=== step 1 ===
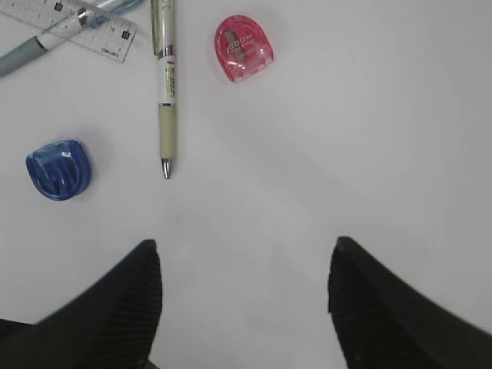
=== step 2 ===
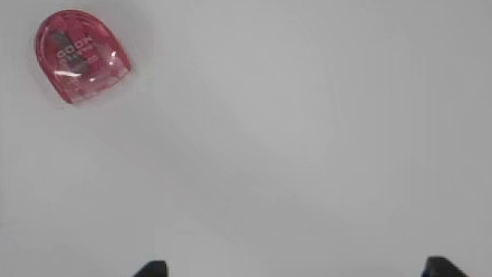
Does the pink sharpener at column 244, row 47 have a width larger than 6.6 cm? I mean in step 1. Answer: Nope
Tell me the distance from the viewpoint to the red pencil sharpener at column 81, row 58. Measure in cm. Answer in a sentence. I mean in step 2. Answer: It's roughly 26.5 cm from the lens.
